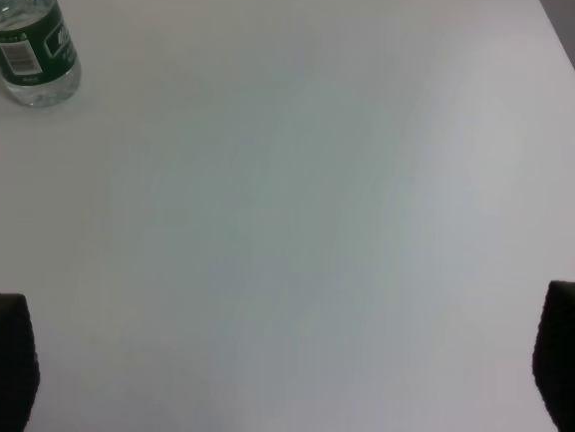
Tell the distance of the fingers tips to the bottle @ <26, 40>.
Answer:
0.385 meters
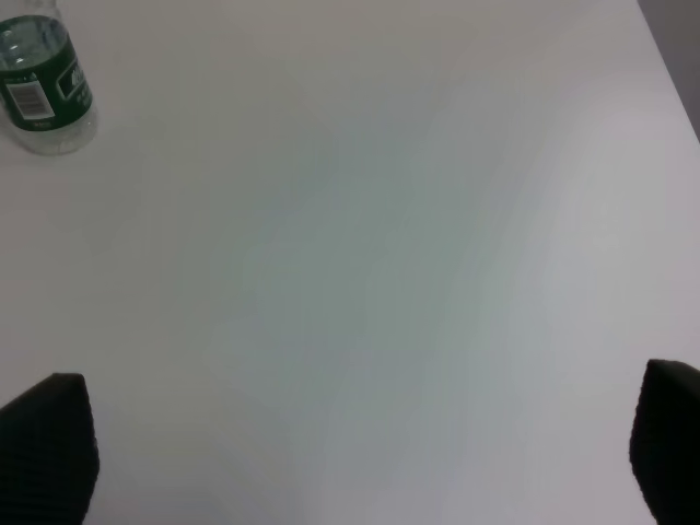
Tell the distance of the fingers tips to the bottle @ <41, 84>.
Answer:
0.334 meters
